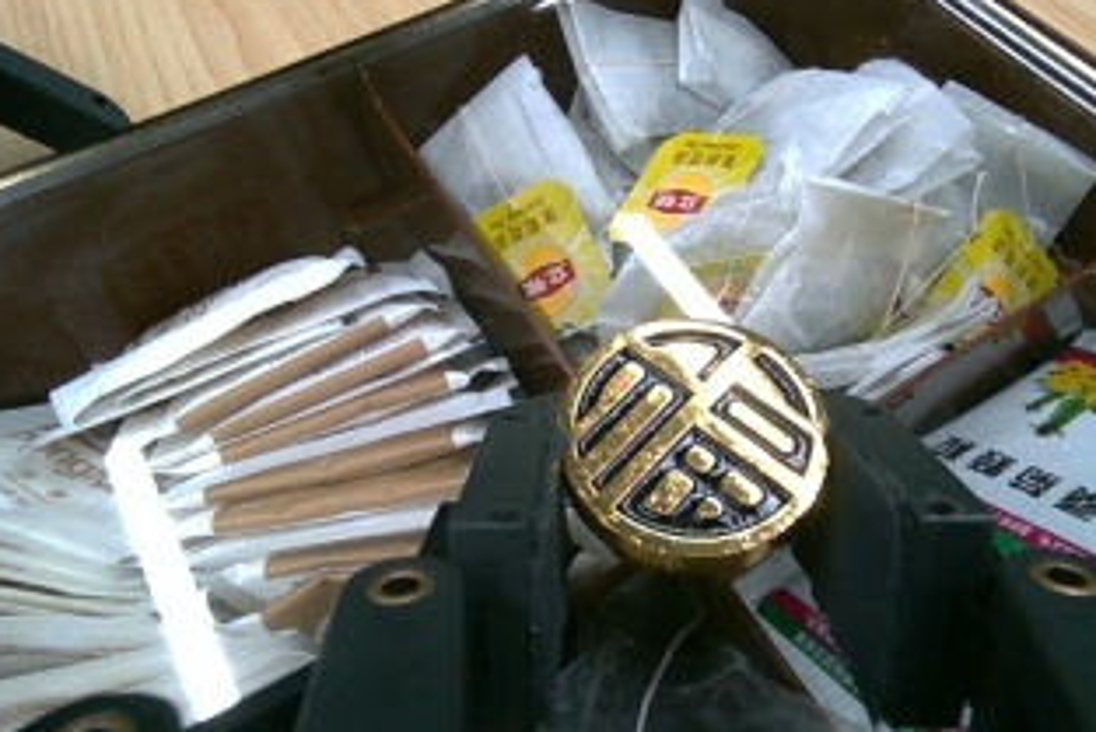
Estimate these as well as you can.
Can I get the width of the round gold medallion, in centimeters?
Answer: 3 centimeters
